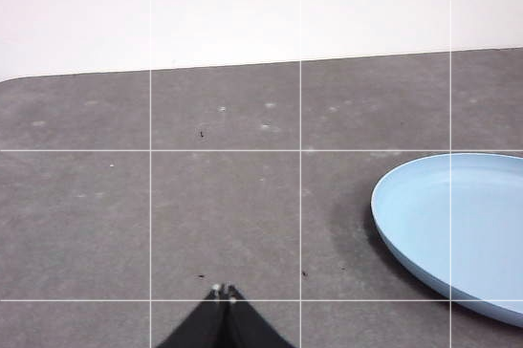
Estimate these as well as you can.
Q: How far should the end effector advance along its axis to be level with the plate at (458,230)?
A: I'd say 7 in.
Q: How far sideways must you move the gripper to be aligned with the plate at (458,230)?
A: Looks like 7 in right.
